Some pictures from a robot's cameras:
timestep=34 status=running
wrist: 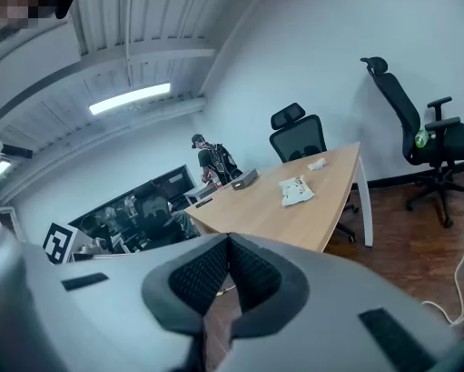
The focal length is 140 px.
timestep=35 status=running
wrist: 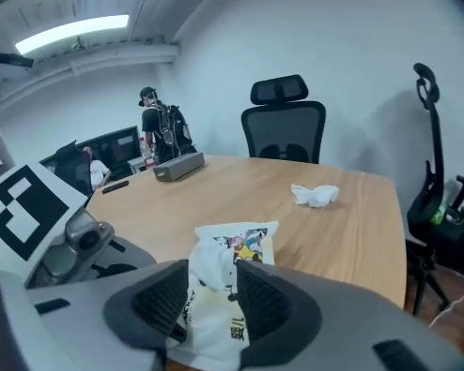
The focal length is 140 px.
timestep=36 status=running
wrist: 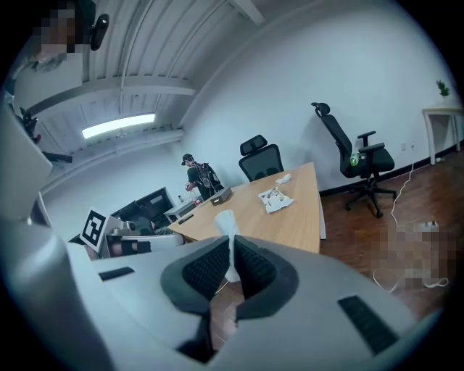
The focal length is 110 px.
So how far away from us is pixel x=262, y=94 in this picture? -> 4 feet.
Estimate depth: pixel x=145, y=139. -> 7 feet.
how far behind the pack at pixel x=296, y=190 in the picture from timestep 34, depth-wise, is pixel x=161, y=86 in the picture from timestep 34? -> 4 feet.
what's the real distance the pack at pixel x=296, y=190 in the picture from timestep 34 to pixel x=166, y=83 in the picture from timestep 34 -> 7 feet.
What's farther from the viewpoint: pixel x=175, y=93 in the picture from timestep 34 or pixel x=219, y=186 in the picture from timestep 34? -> Pixel x=175, y=93 in the picture from timestep 34.
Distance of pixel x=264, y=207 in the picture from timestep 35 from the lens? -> 1 foot.
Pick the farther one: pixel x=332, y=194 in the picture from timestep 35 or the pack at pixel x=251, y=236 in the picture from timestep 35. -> Pixel x=332, y=194 in the picture from timestep 35.
